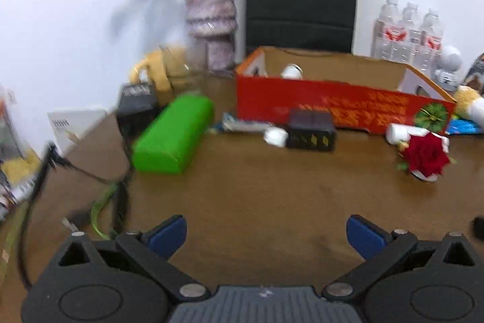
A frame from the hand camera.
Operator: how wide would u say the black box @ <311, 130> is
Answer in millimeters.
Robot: ~63 millimeters.
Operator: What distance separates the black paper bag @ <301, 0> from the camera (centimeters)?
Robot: ~47.9 centimeters.
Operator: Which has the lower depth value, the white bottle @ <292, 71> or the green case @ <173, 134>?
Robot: The green case.
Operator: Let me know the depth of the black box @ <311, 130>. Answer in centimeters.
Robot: ~29.1 centimeters.
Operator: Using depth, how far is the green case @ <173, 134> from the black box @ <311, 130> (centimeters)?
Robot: ~16.0 centimeters.
